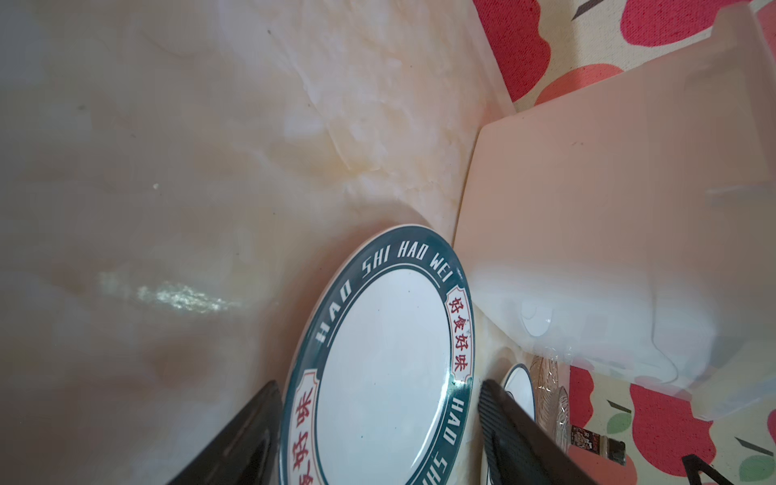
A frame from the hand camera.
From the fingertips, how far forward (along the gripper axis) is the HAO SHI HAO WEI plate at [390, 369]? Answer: 6.5 centimetres.
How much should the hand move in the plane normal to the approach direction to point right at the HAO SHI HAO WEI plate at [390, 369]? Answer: Right by 0.7 centimetres, then down by 6.9 centimetres.
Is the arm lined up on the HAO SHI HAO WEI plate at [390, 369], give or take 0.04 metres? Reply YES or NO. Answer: NO.
